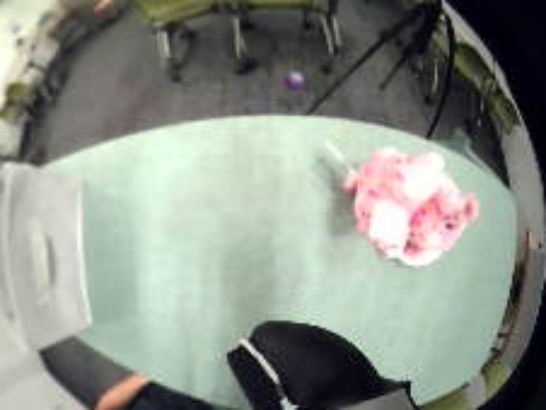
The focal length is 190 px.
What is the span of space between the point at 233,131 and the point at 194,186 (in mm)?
100

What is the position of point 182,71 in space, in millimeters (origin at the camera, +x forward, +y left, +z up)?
(999, 499, 922)

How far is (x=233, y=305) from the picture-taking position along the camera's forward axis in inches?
9.43

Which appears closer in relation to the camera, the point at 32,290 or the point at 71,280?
the point at 32,290

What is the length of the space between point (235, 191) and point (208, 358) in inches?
10.37

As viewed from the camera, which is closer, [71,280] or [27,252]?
[27,252]

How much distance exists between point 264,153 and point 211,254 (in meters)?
0.159

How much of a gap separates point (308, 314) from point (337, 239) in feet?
0.351

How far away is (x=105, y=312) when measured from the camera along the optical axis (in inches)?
8.54

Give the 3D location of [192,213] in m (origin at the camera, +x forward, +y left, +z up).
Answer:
(0.249, 0.112, -0.011)

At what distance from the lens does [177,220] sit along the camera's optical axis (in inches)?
9.68

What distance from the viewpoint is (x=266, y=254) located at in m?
0.251

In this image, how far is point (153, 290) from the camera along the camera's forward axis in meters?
0.232

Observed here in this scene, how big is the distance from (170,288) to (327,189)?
0.265 meters

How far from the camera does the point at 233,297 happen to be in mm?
241

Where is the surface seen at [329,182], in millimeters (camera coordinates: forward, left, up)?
(266, -77, 30)

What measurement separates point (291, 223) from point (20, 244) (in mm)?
419

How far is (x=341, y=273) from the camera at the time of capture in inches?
10.06

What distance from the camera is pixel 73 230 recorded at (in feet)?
0.687

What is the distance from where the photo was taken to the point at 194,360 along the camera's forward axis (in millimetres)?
225
